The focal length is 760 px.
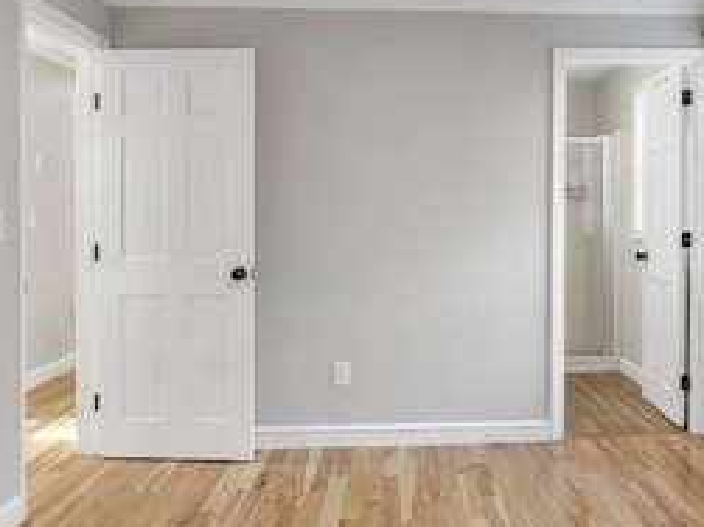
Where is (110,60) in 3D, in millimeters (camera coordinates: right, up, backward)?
(-1157, 1008, -3874)

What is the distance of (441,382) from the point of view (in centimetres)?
402

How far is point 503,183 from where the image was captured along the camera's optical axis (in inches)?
155

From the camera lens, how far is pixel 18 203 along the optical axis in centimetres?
316

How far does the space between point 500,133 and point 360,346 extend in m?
1.35

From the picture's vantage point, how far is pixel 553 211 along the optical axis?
393cm

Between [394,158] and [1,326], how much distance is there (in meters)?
1.95

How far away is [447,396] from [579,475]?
2.71 ft

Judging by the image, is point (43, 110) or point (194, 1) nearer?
point (194, 1)

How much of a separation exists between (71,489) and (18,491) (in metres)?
0.41

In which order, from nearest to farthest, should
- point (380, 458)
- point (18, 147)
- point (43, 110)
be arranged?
1. point (18, 147)
2. point (380, 458)
3. point (43, 110)

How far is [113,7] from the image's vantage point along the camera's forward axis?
158 inches

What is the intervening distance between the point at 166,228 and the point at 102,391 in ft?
2.88

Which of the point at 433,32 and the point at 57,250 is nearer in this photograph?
the point at 433,32

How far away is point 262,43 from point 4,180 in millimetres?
1496

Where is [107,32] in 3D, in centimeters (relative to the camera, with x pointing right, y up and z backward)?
(-121, 119, -400)

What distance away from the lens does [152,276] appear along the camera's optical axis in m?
3.90

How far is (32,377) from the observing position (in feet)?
19.2

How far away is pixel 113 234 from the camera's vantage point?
392cm

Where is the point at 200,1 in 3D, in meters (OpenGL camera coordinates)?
(-0.74, 1.34, -3.94)

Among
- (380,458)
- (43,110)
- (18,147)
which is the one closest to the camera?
(18,147)

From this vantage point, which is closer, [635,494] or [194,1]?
[635,494]

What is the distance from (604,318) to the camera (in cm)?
591
